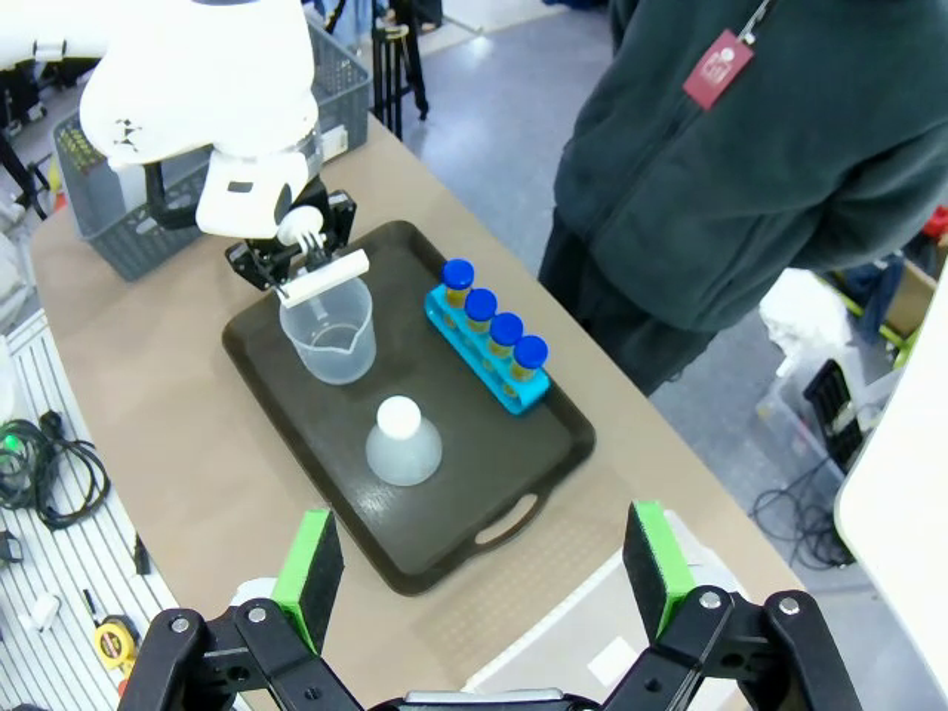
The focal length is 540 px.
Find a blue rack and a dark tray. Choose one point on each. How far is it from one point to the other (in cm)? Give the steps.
Blue rack: at (514, 393), depth ≈ 58.2 cm
Dark tray: at (416, 532), depth ≈ 56.5 cm
Difference across the image ≈ 18.5 cm
Depth difference = 58.2 − 56.5 = 1.7 cm
Total distance = √(difference across the image² + depth difference²) = √(18.5² + 1.7²) = 18.6 cm
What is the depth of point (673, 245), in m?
0.583
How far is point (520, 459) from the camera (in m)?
0.605
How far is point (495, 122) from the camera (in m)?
2.041
